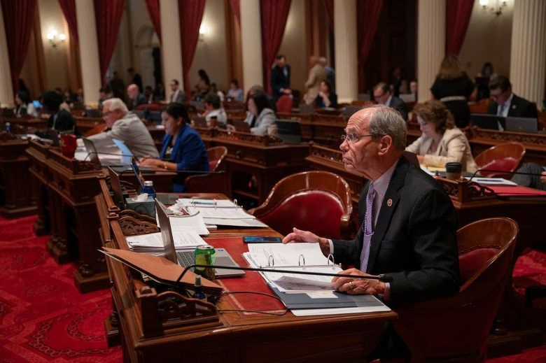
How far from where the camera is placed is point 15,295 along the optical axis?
4047 millimetres

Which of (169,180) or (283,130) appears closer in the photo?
(169,180)

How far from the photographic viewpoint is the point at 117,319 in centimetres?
311

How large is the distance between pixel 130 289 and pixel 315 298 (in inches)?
21.5

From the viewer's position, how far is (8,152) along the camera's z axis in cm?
620

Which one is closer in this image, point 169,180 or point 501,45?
point 169,180

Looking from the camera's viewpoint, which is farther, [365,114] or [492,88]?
[492,88]

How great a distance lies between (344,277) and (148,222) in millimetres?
977

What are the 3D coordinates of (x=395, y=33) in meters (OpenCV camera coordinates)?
(2.97, -3.57, 13.61)

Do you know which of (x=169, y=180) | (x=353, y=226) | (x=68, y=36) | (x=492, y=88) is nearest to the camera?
(x=353, y=226)

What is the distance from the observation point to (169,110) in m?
4.57

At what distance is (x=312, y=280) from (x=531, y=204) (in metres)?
1.77

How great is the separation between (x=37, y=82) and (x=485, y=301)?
16861 millimetres

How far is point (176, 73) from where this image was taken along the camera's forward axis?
12.0 m

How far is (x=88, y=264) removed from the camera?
4047mm

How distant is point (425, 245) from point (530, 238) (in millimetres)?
1573

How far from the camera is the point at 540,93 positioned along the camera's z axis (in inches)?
289

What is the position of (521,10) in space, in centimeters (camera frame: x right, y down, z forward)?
(316, -218, 718)

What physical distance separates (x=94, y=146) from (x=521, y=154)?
10.1ft

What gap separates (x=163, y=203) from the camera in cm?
296

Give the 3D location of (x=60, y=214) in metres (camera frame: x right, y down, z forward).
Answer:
(-1.76, 0.27, 4.66)

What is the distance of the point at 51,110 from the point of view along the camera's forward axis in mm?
6488

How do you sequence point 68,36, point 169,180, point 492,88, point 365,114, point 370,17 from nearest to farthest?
point 365,114 → point 169,180 → point 492,88 → point 370,17 → point 68,36
